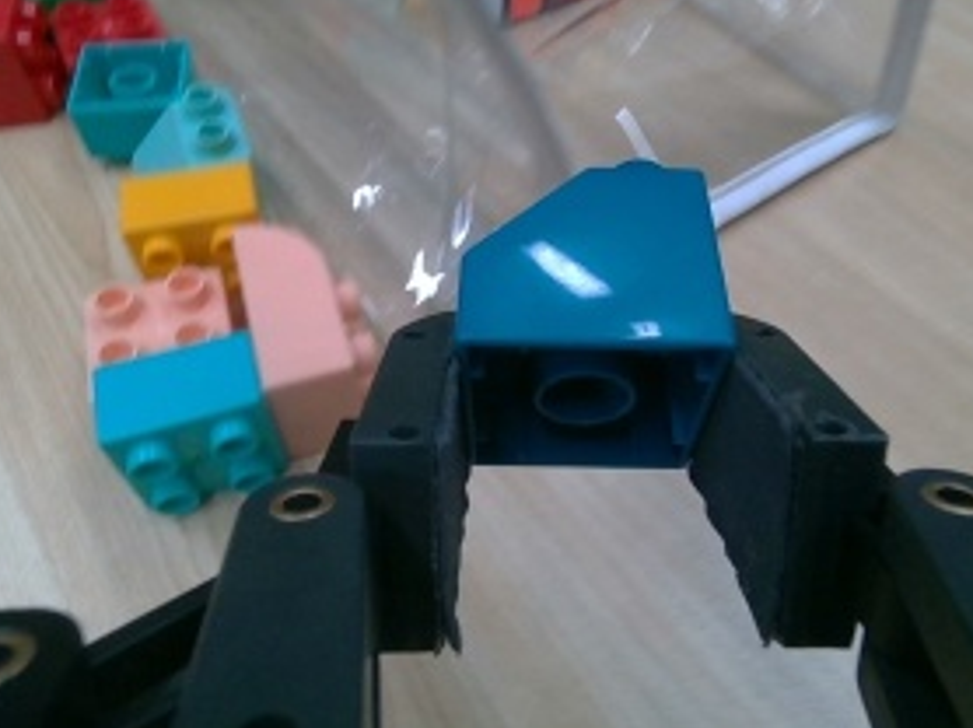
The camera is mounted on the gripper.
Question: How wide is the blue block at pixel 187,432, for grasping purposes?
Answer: about 3.1 cm

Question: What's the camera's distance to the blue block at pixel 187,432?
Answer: about 15.2 cm

